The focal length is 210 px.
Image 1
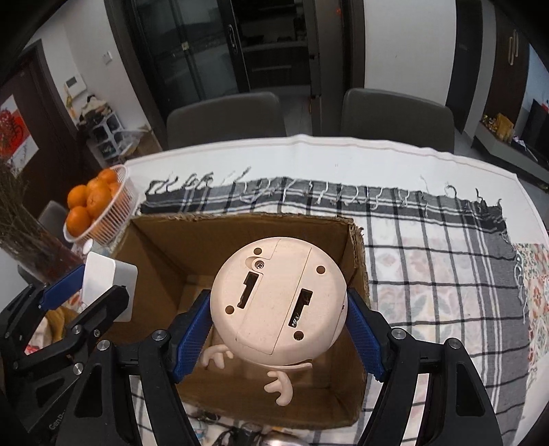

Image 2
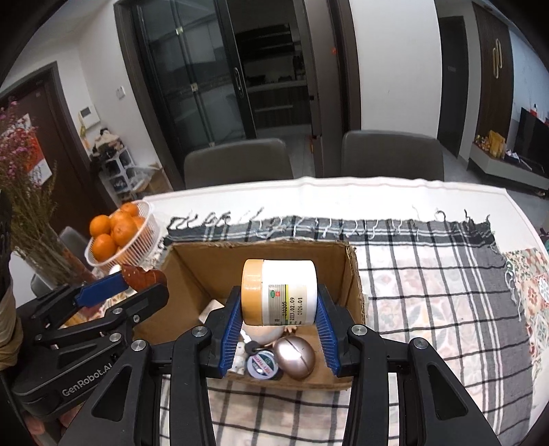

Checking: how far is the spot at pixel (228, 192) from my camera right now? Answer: 24.0 inches
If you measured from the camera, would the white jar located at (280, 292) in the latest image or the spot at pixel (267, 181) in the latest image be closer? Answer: the white jar located at (280, 292) in the latest image
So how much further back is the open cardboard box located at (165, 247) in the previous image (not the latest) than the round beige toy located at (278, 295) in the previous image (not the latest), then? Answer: 5.7 inches
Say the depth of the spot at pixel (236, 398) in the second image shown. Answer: 9.4 inches
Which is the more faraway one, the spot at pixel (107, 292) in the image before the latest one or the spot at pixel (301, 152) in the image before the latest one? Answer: the spot at pixel (301, 152) in the image before the latest one
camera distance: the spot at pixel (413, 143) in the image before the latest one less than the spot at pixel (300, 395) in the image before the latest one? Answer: no
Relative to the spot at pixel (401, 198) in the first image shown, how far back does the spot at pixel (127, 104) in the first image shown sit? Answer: 29.9 inches
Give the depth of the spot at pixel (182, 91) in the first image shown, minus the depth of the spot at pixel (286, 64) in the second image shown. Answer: -52.3 inches
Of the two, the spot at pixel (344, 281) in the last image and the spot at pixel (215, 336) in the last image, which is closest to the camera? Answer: the spot at pixel (215, 336) in the last image
